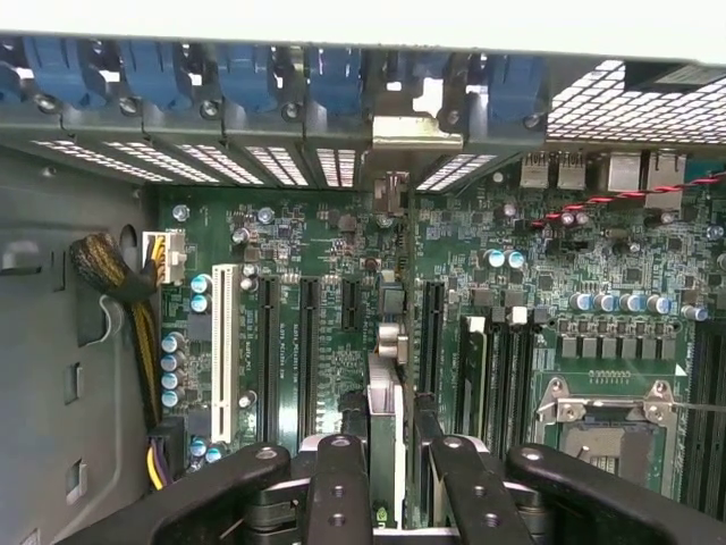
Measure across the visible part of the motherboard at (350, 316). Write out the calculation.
Real size ≈ 27.2 cm
Endpoints: (162, 306), (695, 336)
Size in the image = √((695 − 162)² + (336 − 306)²) = 534 px
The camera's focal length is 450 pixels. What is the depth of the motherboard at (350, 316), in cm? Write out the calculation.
Distance = focal length × real size ÷ size in the image = 450 × 27.2 ÷ 534 = 22.9 cm
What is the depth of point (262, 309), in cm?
21.3
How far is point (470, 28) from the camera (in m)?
0.071
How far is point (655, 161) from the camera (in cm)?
19.2
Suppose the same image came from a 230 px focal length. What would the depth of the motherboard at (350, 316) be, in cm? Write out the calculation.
Distance = focal length × real size ÷ size in the image = 230 × 27.2 ÷ 534 = 11.7 cm
